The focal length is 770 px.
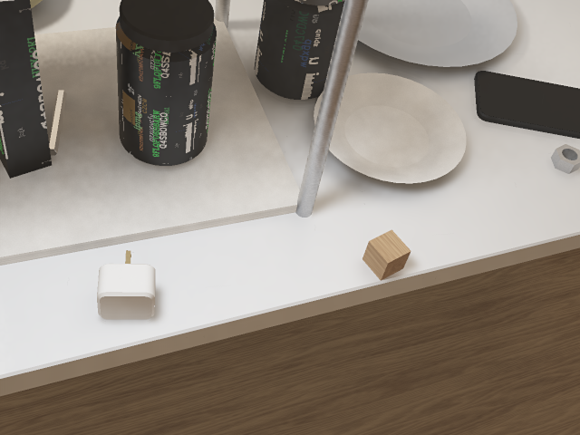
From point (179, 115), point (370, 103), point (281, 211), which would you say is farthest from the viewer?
point (370, 103)

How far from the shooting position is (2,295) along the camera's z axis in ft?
1.97

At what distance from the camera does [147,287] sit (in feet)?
1.90

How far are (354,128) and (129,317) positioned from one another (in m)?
0.31

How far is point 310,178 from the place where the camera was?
2.145ft

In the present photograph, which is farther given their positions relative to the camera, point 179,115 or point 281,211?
point 281,211

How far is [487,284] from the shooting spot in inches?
73.55

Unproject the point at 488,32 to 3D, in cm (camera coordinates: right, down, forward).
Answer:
(23.1, -21.5, 89.7)

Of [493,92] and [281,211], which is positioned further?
[493,92]

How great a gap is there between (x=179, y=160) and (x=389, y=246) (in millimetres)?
199

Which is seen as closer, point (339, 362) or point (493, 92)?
point (493, 92)

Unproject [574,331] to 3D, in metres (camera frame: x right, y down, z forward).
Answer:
(0.668, 0.267, 1.818)

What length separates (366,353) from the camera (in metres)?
1.70

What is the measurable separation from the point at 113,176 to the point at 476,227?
33.3 centimetres

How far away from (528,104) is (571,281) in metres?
1.20

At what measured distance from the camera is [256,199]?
685mm

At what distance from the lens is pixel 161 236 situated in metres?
0.66

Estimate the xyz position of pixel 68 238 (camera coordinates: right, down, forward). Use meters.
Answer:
(-0.180, 0.017, 0.629)

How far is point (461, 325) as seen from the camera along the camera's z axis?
70.11 inches

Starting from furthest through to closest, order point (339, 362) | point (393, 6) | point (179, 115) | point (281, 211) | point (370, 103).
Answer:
1. point (339, 362)
2. point (393, 6)
3. point (370, 103)
4. point (281, 211)
5. point (179, 115)

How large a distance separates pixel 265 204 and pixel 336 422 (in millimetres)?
1006

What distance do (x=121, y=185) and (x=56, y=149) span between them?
6.7 centimetres

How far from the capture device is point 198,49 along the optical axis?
0.60 meters
